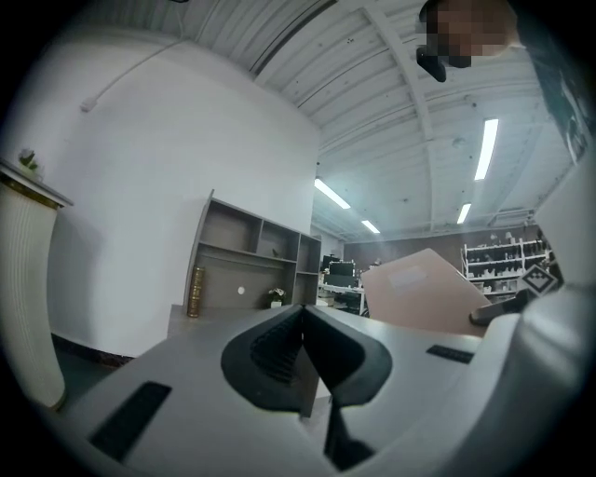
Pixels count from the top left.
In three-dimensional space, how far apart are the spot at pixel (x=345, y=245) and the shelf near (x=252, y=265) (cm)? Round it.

558

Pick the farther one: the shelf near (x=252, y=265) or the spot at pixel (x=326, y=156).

spot at pixel (x=326, y=156)

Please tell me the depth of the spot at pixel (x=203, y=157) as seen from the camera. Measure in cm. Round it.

69

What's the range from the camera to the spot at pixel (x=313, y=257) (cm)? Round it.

119

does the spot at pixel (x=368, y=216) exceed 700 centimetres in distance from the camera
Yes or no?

No.

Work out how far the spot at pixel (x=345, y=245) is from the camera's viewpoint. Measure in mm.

5939

